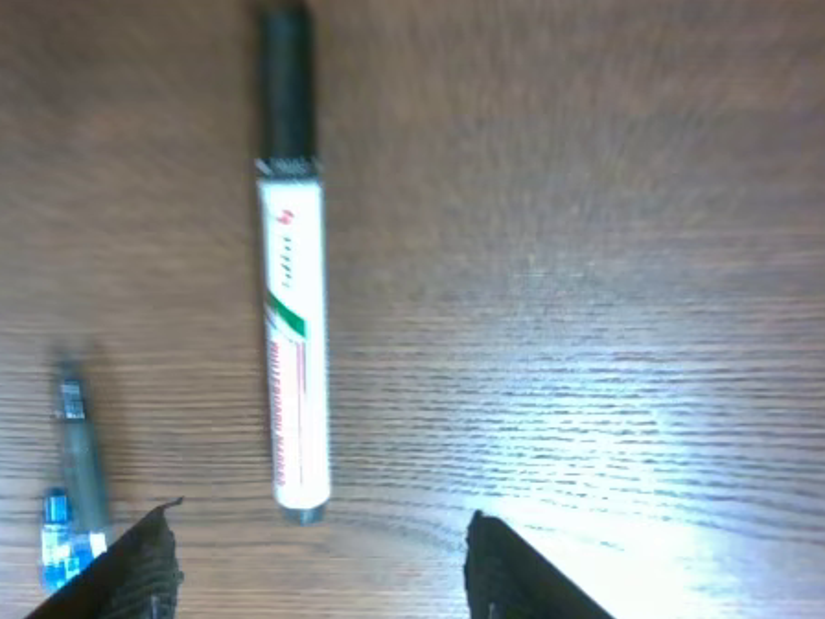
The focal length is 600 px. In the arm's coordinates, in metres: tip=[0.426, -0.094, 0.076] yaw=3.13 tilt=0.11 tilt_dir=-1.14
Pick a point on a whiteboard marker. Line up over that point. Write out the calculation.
Whiteboard marker: at (290, 183)
Going straight down, the gripper lands at: (339, 352)
Error right in the picture ≈ -0.013 m
Error up in the picture ≈ 0.049 m
Picture right, in the arm's axes = (cos(yaw), sin(yaw)) = (cos(3.13), sin(3.13)) = (-1.000, 0.012)
Picture up, in the arm's axes = (-sin(yaw), cos(yaw)) = (-0.012, -1.000)
Move = error right × picture right + error up × picture up = -0.013 × (-1.000, 0.012) + 0.049 × (-0.012, -1.000) = (0.012, -0.049) m
New position = tip + move = (0.426, -0.094) + (0.012, -0.049) = (0.438, -0.143) m
Distance to move = √(0.012² + (-0.049)²) = 0.050 m
Lined up before moving (within 0.02 m)? 0.050 ≥ 0.02, so no
